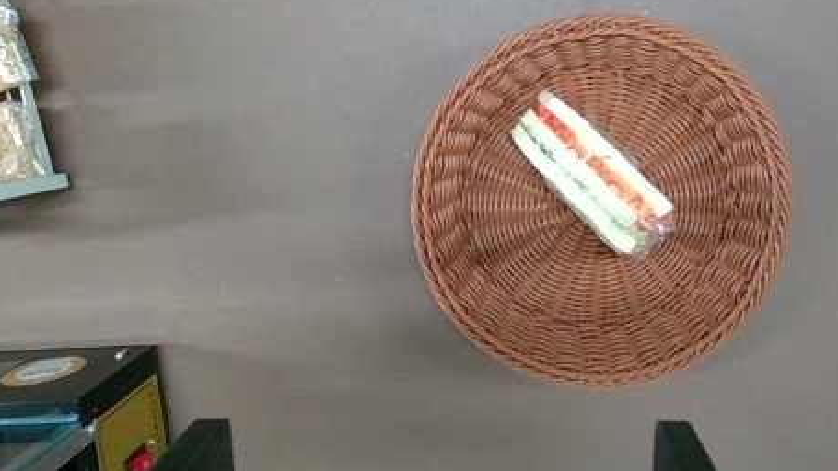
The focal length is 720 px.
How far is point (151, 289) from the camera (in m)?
0.628
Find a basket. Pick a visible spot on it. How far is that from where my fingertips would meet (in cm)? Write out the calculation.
Where the fingertips would meet: pixel (449, 431), depth: about 16.3 cm
Basket: pixel (516, 306), depth: about 60.3 cm
Ahead = object depth - fingertip depth = 60.3 - 16.3 = 44.0 cm
Right of the fingertips: about 2.4 cm
Down from the fingertips: about 3.5 cm
Distance = sqrt(ahead^2 + right^2 + down^2) = sqrt(44.0^2 + 2.4^2 + 3.5^2) = 44.2 cm
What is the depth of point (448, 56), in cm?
59.0
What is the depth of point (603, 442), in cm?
63.8
